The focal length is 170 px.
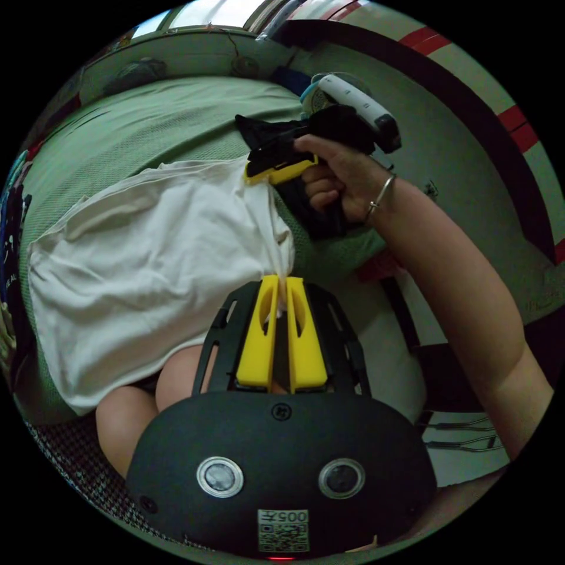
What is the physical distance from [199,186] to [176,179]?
42 millimetres

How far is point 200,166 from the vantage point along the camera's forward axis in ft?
0.678

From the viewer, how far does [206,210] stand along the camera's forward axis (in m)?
0.201

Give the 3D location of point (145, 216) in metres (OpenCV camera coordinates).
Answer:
(-0.199, -0.101, 0.171)

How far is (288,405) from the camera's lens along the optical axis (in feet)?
0.161

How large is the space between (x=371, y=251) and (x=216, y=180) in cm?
37.0

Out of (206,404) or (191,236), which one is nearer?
(206,404)

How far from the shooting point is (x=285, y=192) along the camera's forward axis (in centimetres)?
25.5

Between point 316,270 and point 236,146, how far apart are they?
0.288 metres

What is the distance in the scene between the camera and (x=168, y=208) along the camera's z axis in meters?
0.180

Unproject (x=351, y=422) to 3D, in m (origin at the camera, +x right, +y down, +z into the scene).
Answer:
(0.023, 0.046, 0.043)

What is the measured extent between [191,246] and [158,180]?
0.135 m

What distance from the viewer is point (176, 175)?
7.51 inches

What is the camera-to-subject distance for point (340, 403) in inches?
1.92

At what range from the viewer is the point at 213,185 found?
0.217 metres

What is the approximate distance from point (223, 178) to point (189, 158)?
8.8 centimetres

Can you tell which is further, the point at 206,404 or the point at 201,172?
the point at 201,172

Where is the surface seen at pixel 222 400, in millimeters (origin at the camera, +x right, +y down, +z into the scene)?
(-22, 40, 49)

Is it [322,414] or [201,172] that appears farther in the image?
[201,172]

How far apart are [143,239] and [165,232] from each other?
33 mm

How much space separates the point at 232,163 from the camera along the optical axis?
8.91 inches
